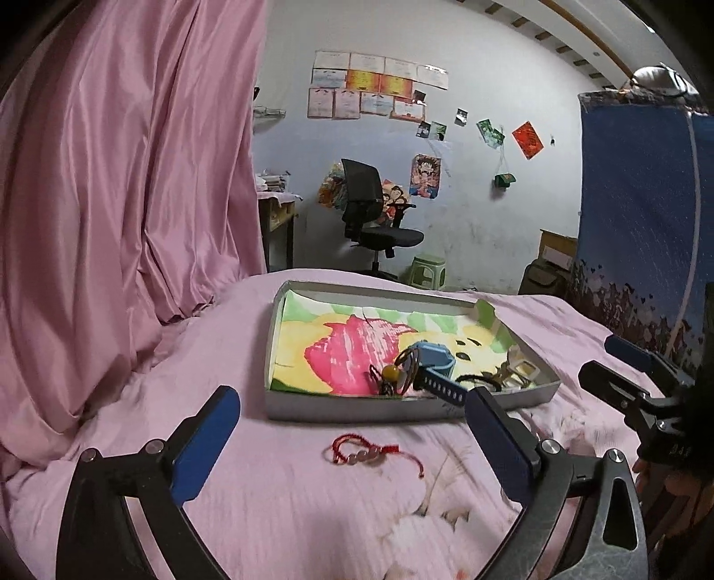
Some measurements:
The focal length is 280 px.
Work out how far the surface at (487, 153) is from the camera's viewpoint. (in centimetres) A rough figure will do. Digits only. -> 196
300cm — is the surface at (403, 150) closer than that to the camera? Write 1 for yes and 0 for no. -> 1
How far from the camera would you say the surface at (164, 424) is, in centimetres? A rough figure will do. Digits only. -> 17
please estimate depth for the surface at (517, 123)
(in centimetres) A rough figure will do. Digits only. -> 183
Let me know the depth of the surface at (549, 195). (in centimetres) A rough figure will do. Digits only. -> 213
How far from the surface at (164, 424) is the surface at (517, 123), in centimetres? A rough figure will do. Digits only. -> 307
